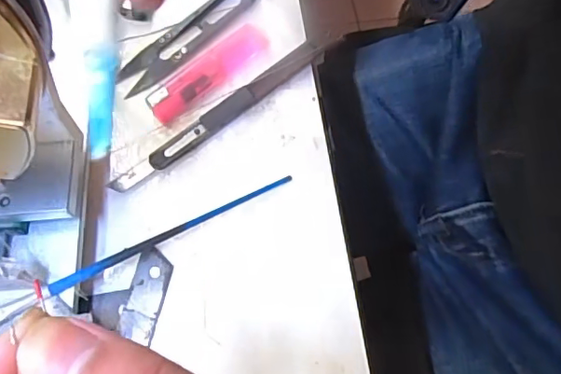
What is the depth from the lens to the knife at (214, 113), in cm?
28.8
